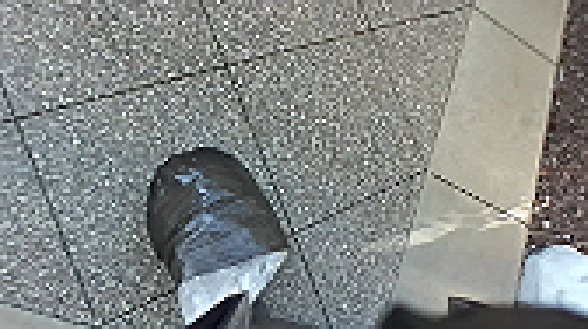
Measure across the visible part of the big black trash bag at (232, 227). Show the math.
Actual size ≈ 24.9 cm
Edge pixels: (162, 258), (271, 211)
Size in the image = √((271 − 162)² + (258 − 211)²) = 119 px
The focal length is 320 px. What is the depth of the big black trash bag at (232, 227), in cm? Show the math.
Depth = focal length × actual size ÷ size in the image = 320 × 24.9 ÷ 119 = 67.0 cm
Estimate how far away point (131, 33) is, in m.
0.928
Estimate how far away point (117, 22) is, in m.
0.919
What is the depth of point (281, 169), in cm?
101.4
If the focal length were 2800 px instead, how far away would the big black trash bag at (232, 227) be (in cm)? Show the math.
Depth = focal length × actual size ÷ size in the image = 2800 × 24.9 ÷ 119 = 585.9 cm
